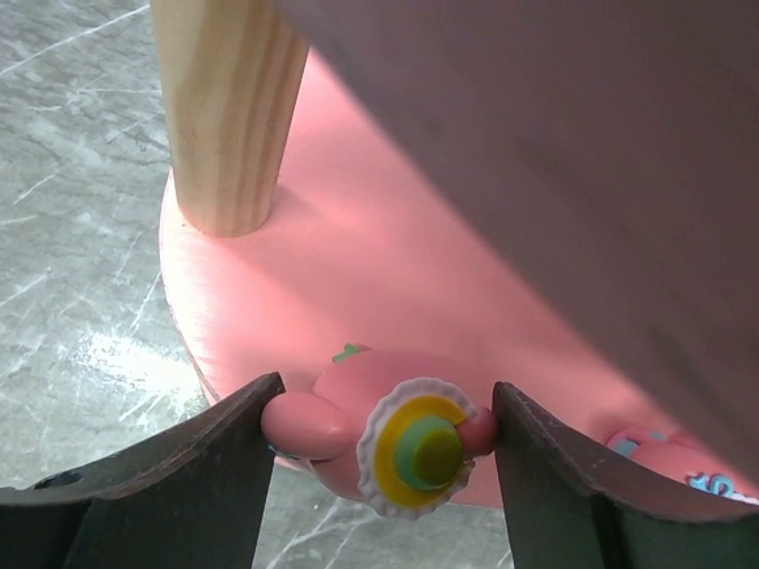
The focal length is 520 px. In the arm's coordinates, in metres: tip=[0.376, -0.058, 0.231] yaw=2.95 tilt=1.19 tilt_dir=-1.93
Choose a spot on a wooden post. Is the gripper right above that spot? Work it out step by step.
Wooden post: pixel (232, 59)
Where the gripper would land: (386, 379)
Error right in the image ≈ -0.050 m
Error up in the image ≈ 0.048 m
Image right, in the arm's axes = (cos(yaw), sin(yaw)) = (cos(2.95), sin(2.95)) = (-0.982, 0.190)
Image up, in the arm's axes = (-sin(yaw), cos(yaw)) = (-0.190, -0.982)
Move = error right × image right + error up × image up = -0.050 × (-0.982, 0.190) + 0.048 × (-0.190, -0.982) = (0.040, -0.057) m
Goal = tip + move = (0.376, -0.058) + (0.040, -0.057) = (0.416, -0.115) m
Length of the move = √(0.040² + (-0.057)²) = 0.070 m
Lined up (within 0.02 m)? 0.070 ≥ 0.02, so no
